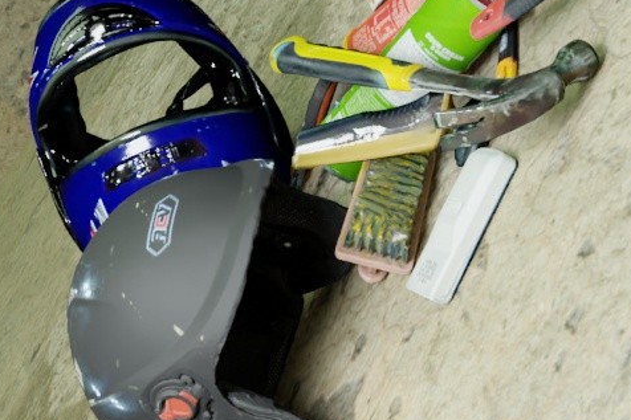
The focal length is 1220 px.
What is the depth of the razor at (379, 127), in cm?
97.7
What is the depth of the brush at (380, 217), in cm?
101.8
